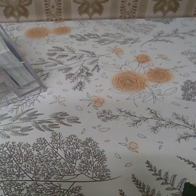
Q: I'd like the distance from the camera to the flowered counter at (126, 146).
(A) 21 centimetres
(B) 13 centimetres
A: (A)
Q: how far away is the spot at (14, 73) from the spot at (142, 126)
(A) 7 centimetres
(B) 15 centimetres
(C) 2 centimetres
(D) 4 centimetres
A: (B)
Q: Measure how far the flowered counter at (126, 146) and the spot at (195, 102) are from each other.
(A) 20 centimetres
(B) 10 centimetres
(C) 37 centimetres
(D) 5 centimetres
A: (B)
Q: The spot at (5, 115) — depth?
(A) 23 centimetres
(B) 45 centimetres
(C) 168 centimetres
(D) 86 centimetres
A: (A)
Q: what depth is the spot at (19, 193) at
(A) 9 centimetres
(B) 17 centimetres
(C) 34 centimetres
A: (B)
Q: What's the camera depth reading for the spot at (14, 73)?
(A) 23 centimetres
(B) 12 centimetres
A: (A)
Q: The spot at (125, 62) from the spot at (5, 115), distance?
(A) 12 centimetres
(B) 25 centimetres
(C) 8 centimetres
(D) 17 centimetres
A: (D)
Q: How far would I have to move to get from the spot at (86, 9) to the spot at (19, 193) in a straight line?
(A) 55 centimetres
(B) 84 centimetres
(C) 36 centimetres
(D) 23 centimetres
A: (C)
